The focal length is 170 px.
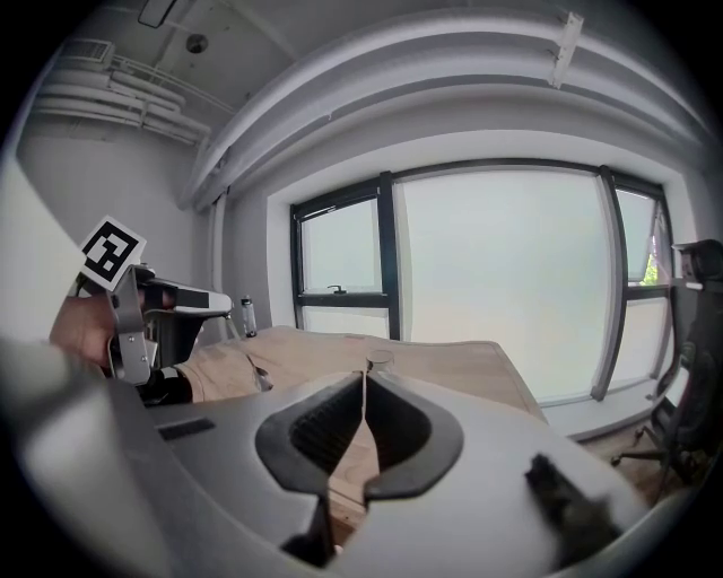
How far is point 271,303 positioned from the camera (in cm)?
128.8

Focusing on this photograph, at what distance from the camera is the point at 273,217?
52.14 inches

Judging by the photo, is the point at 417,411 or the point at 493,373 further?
the point at 493,373

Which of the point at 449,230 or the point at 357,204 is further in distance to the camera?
the point at 357,204

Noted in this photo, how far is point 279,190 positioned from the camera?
118.3 centimetres

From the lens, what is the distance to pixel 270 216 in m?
1.29

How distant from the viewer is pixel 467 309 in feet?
3.29

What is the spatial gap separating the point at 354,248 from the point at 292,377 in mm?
1024

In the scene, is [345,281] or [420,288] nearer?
[420,288]

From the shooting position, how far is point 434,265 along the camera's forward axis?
3.542ft

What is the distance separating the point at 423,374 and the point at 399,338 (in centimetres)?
61.9

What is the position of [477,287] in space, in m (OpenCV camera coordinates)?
(0.717, -0.002, 0.966)

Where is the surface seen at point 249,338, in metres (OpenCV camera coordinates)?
(-0.704, 0.310, 0.909)

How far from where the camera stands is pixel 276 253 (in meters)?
1.35

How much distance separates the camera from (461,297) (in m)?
1.01

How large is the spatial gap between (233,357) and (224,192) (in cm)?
175.6

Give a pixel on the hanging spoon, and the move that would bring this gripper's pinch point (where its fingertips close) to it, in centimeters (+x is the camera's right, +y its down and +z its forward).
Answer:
(261,379), offset (-13.3, 7.4, 9.0)

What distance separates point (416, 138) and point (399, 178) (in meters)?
0.36
